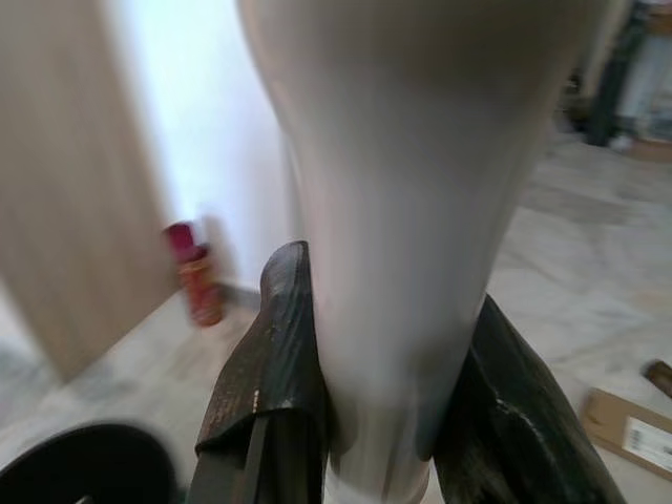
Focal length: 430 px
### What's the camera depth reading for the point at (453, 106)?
Approximately 1.8 inches.

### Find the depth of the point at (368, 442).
Approximately 2.5 inches.

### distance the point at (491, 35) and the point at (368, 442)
Approximately 2.2 inches.

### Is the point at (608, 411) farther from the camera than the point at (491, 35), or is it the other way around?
The point at (608, 411).

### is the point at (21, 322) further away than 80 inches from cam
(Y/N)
N.

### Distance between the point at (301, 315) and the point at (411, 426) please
Approximately 0.9 inches.

